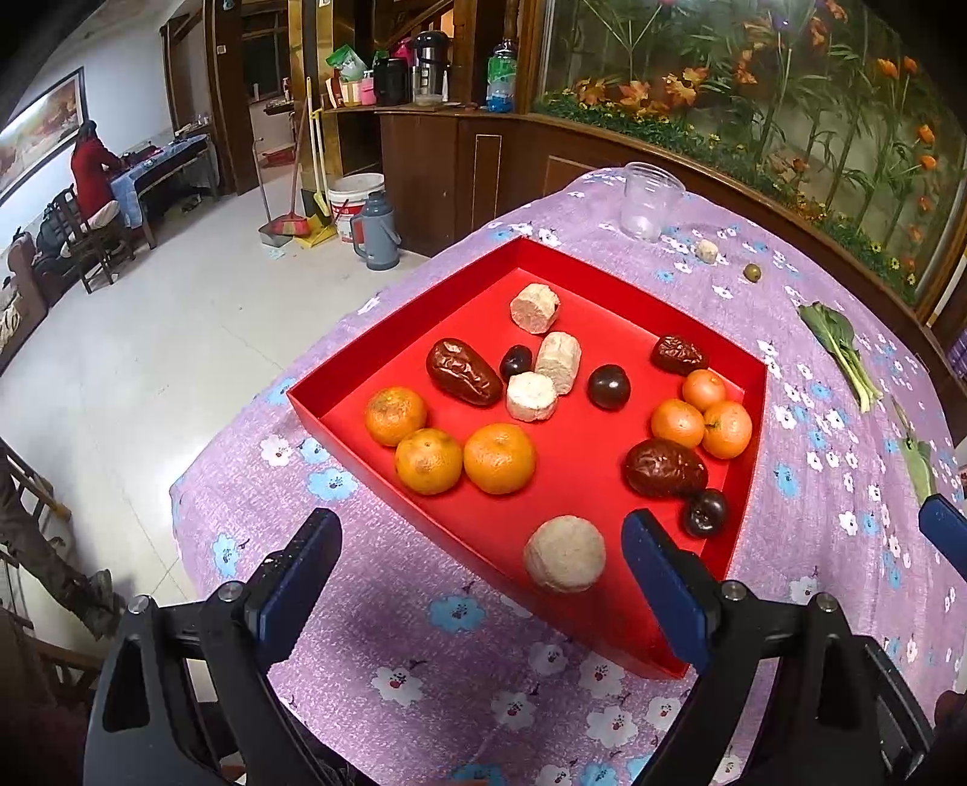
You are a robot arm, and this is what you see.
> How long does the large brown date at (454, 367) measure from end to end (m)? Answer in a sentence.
The real-world length of the large brown date at (454, 367) comes to approximately 0.048 m.
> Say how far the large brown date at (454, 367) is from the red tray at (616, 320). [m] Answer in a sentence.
The estimated distance from the red tray at (616, 320) to the large brown date at (454, 367) is 0.153 m.
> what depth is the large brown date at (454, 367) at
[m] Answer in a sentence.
The large brown date at (454, 367) sits 0.210 m from the camera.
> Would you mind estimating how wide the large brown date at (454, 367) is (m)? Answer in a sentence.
The span of the large brown date at (454, 367) from edge to edge is 0.029 m.
